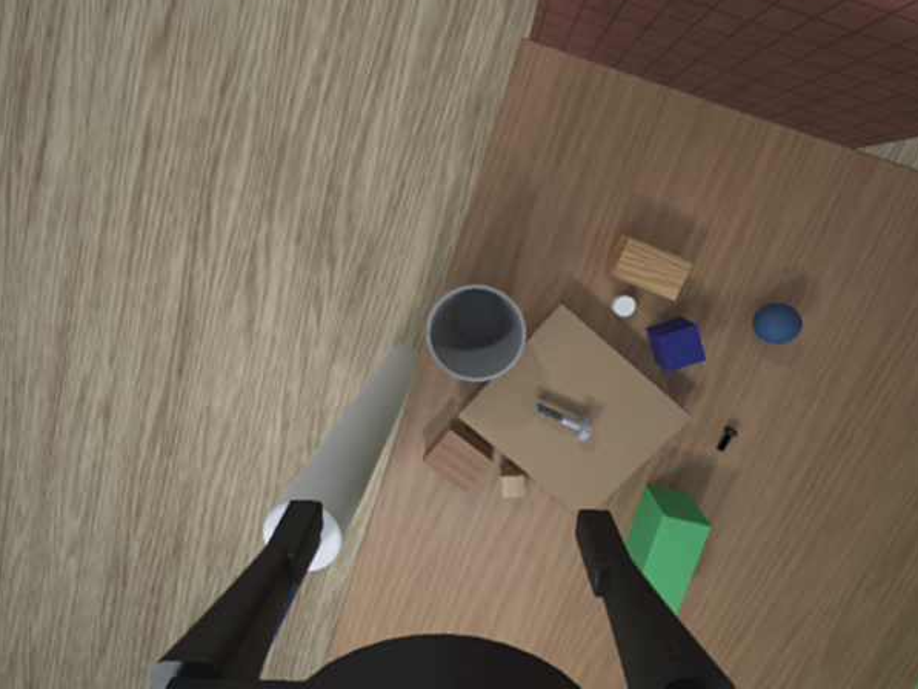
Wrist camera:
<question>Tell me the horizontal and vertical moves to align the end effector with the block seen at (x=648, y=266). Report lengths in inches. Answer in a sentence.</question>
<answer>Lining up the fingers on the block seen at (x=648, y=266) means moving them 6.9 in right and 1.3 in up.</answer>
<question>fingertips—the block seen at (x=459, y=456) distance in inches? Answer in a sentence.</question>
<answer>From the fingertips, the distance to the block seen at (x=459, y=456) comes to 13.4 in.</answer>
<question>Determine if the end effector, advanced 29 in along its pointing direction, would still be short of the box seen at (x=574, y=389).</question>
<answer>no</answer>
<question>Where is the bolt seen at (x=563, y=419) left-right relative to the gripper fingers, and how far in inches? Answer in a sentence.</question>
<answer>The TCP must translate sideways to align with the bolt seen at (x=563, y=419), by 4.1 in right.</answer>
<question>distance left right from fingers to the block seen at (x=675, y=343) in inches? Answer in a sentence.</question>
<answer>The sideways correction needed to align the end effector with the block seen at (x=675, y=343) is 8.1 in right.</answer>
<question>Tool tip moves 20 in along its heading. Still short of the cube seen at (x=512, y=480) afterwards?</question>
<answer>no</answer>
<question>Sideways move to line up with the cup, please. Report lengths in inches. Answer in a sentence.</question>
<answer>With respect to the gripper tips, the lateral displacement of the cup is 0.7 in right.</answer>
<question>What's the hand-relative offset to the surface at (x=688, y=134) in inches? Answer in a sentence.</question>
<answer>My fingers reach the surface at (x=688, y=134) once I move 8.4 in right, 5.9 in up and 13.2 in forward.</answer>
